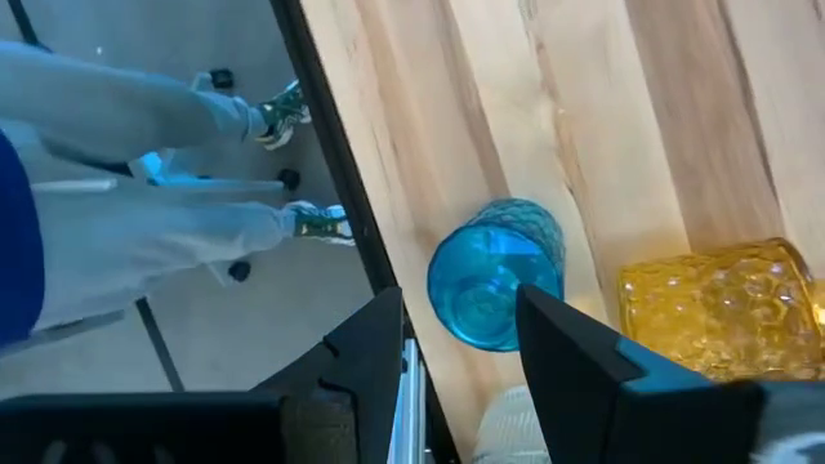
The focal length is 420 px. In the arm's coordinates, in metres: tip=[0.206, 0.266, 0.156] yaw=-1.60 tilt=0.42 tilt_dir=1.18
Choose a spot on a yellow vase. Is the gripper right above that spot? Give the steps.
Yellow vase: pixel (722, 316)
Spot straight below the gripper: (513, 241)
Error right in the image ~ 0.088 m
Error up in the image ~ -0.034 m
Image right, in the arm's axes = (cos(yaw), sin(yaw)) = (cos(-1.60), sin(-1.60)) = (-0.029, -1.000)
Image up, in the arm's axes = (-sin(yaw), cos(yaw)) = (1.000, -0.029)
Move = error right * image right + error up * image up = 0.088 * (-0.029, -1.000) + (-0.034) * (1.000, -0.029) = (-0.037, -0.087) m
New position = tip + move = (0.206, 0.266) + (-0.037, -0.087) = (0.169, 0.179) m
Length of the move = sqrt((-0.037)**2 + (-0.087)**2) = 0.095 m
Lined up (within 0.02 m)? 0.095 >= 0.02, so no
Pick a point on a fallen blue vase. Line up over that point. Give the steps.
Fallen blue vase: pixel (493, 273)
Spot straight below the gripper: (513, 241)
Error right in the image ~ -0.006 m
Error up in the image ~ -0.012 m
Image right, in the arm's axes = (cos(yaw), sin(yaw)) = (cos(-1.60), sin(-1.60)) = (-0.029, -1.000)
Image up, in the arm's axes = (-sin(yaw), cos(yaw)) = (1.000, -0.029)
Move = error right * image right + error up * image up = -0.006 * (-0.029, -1.000) + (-0.012) * (1.000, -0.029) = (-0.012, 0.006) m
New position = tip + move = (0.206, 0.266) + (-0.012, 0.006) = (0.194, 0.272) m
Length of the move = sqrt((-0.012)**2 + 0.006**2) = 0.013 m
Lined up to begin with (within 0.02 m)? 0.013 < 0.02, so yes
